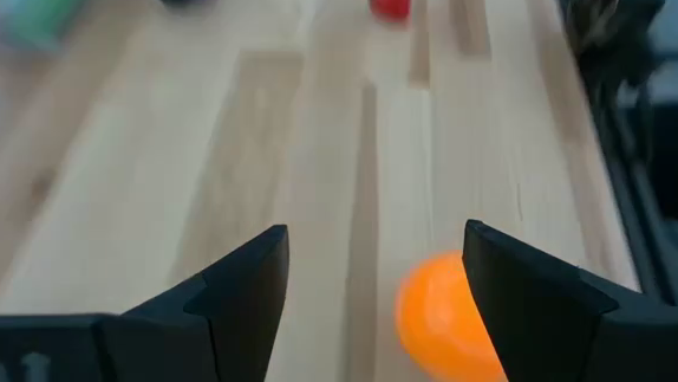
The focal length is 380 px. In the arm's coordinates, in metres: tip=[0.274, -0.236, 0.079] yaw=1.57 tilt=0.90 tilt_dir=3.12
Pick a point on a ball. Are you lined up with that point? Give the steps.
Ball: pixel (443, 313)
Going straight down, the gripper lands at: (356, 309)
Gap right in the picture ≈ 0.030 m
Gap up in the picture ≈ -0.011 m
Picture right, in the arm's axes = (cos(yaw), sin(yaw)) = (cos(1.57), sin(1.57)) = (0.001, 1.000)
Picture up, in the arm's axes = (-sin(yaw), cos(yaw)) = (-1.000, 0.001)
Move = gap right × picture right + gap up × picture up = 0.030 × (0.001, 1.000) + (-0.011) × (-1.000, 0.001) = (0.011, 0.030) m
New position = tip + move = (0.274, -0.236) + (0.011, 0.030) = (0.285, -0.206) m
Distance to move = √(0.011² + 0.030²) = 0.032 m
Lined up (within 0.02 m)? 0.032 ≥ 0.02, so no
